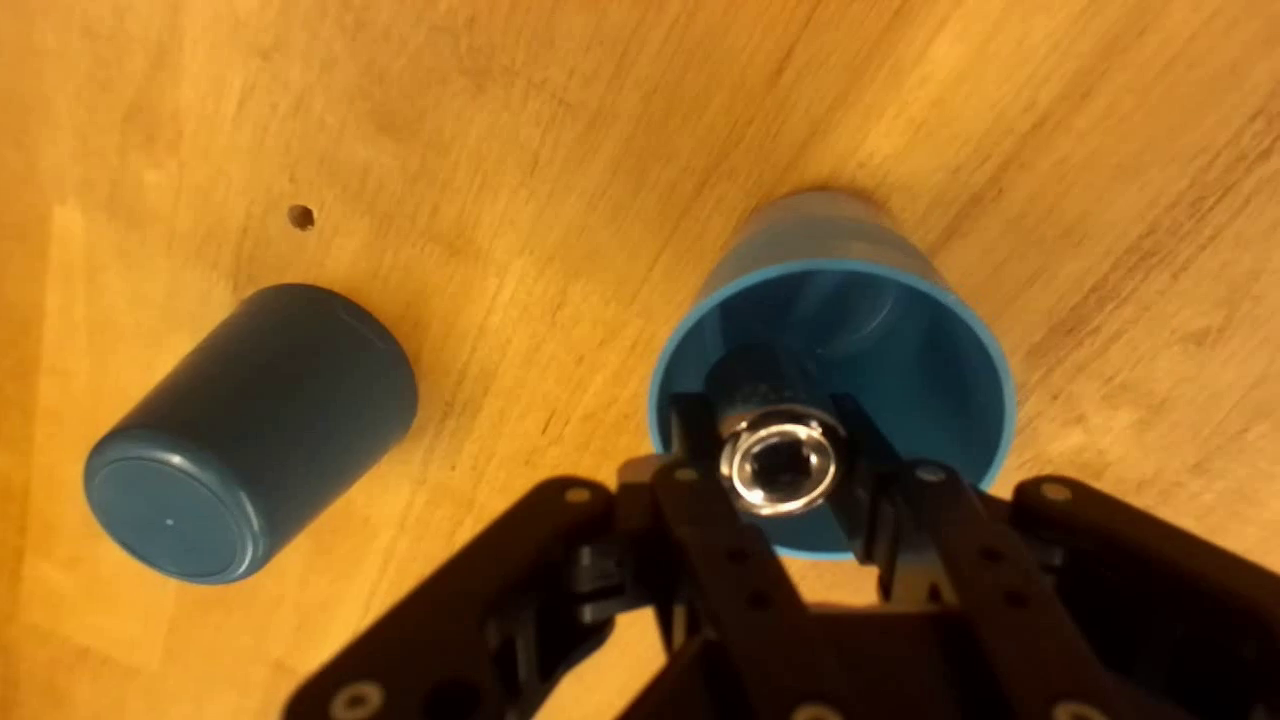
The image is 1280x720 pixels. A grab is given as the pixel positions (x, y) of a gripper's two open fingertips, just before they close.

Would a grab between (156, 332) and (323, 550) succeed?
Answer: Yes

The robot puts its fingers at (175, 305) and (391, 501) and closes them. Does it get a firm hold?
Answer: No

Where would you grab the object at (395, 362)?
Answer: [[136, 353], [351, 531]]

